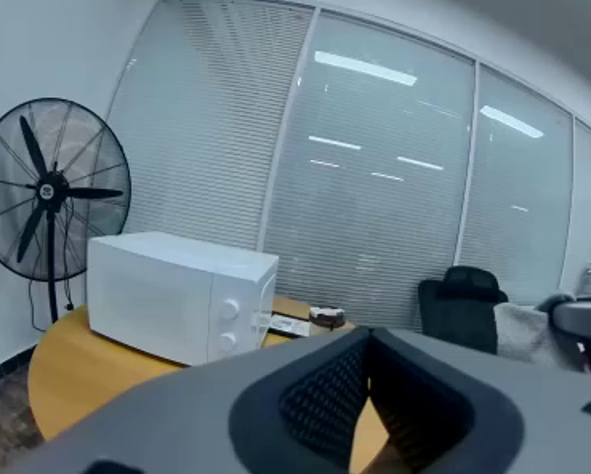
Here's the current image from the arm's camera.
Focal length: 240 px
[INFO] nearer the camera, the spot at pixel x=260, y=88 or the spot at pixel x=183, y=282: The spot at pixel x=183, y=282.
[INFO] sensor-to-spot at pixel x=465, y=68 distance: 1061 mm.
[INFO] the spot at pixel x=212, y=42 → the spot at pixel x=535, y=135 length: 2215 mm.
